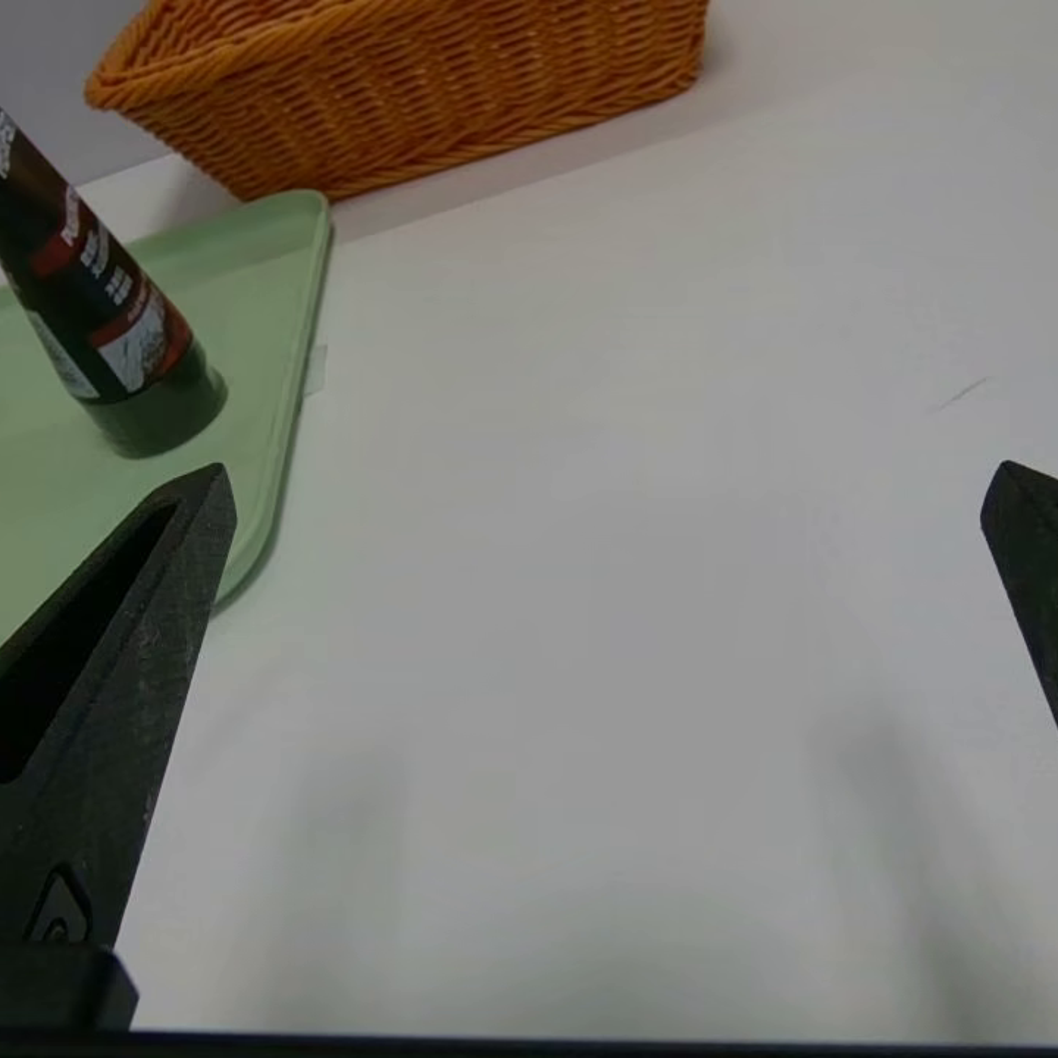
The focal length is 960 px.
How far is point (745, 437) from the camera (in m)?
0.259
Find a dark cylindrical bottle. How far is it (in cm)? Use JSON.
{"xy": [121, 343], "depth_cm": 30.7}
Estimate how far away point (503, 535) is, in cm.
26.0
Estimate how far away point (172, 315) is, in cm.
32.5
